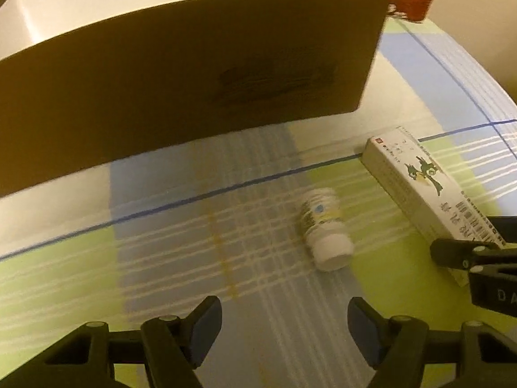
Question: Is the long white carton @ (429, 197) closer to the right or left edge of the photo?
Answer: right

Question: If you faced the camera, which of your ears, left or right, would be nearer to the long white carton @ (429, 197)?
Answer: left

